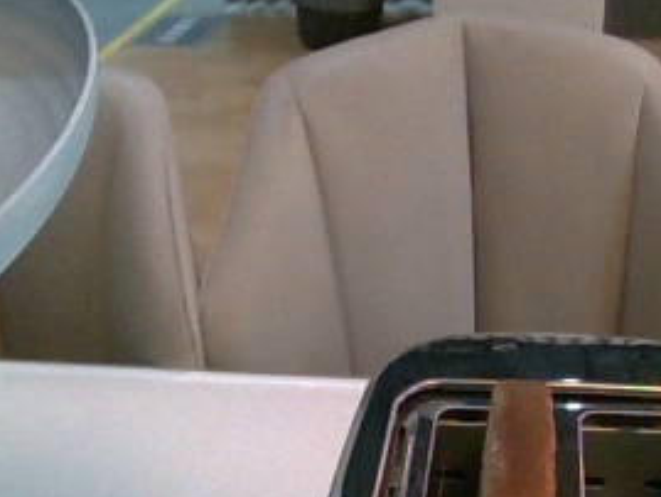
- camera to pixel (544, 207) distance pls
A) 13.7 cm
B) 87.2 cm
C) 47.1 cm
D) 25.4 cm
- B
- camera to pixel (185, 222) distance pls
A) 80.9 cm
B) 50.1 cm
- A
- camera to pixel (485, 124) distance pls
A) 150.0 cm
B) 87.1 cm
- B
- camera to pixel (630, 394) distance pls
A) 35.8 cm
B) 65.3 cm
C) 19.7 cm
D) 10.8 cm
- A
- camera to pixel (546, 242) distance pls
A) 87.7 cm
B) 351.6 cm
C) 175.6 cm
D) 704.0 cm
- A
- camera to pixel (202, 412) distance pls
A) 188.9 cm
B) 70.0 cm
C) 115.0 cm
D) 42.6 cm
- B
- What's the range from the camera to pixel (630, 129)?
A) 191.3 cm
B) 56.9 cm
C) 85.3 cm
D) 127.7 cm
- C
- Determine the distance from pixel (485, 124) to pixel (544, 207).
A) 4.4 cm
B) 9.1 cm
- B
